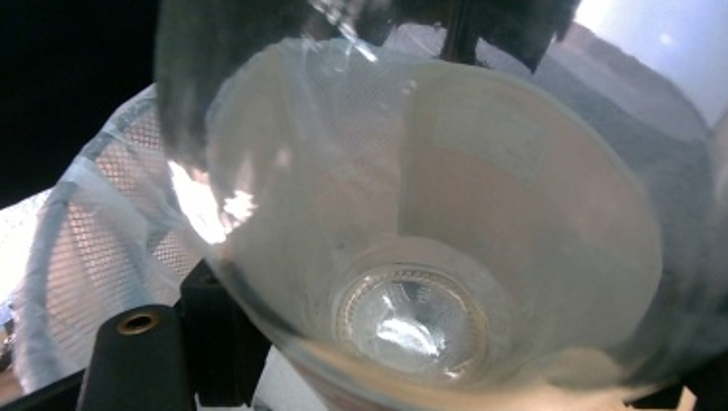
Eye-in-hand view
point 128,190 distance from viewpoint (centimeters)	23.2
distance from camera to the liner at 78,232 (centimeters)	20.5
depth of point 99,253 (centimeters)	21.6
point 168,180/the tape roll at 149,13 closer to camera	Not in this picture
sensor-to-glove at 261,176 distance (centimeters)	Can't see any glove
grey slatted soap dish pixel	No grey slatted soap dish in this image
